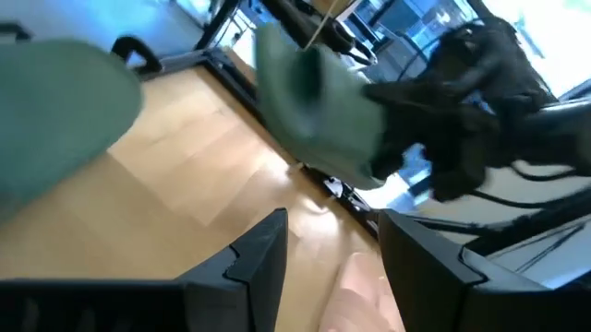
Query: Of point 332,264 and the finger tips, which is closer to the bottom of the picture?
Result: point 332,264
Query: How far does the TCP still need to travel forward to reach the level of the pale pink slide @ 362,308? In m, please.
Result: 0.270
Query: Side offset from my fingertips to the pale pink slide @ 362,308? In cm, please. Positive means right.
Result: 9.0
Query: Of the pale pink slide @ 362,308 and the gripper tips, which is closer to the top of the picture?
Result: the gripper tips
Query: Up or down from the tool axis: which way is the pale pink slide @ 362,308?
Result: down
